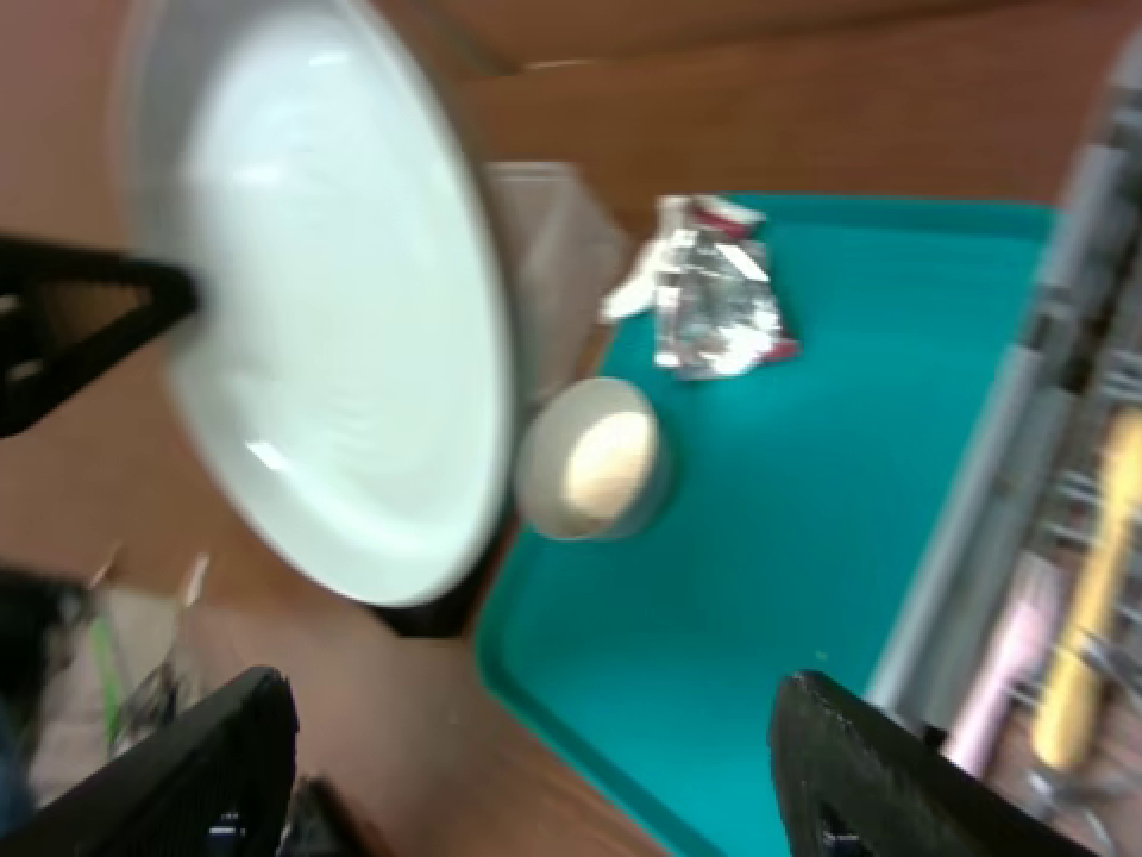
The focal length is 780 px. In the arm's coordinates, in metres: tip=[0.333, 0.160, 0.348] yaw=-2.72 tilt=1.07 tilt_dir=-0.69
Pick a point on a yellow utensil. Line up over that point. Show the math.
Yellow utensil: pixel (1138, 467)
Going straight down, the gripper lands at: (1042, 789)
Offset right in the picture ≈ 0.071 m
Offset up in the picture ≈ 0.123 m
Picture right, in the arm's axes = (cos(yaw), sin(yaw)) = (cos(-2.72), sin(-2.72)) = (-0.912, -0.409)
Picture up, in the arm's axes = (-sin(yaw), cos(yaw)) = (0.409, -0.912)
Move = offset right × picture right + offset up × picture up = 0.071 × (-0.912, -0.409) + 0.123 × (0.409, -0.912) = (-0.014, -0.141) m
Target = tip + move = (0.333, 0.160) + (-0.014, -0.141) = (0.319, 0.019) m
Distance to move = √((-0.014)² + (-0.141)²) = 0.142 m
Lined up to begin with (within 0.02 m)? 0.142 ≥ 0.02, so no
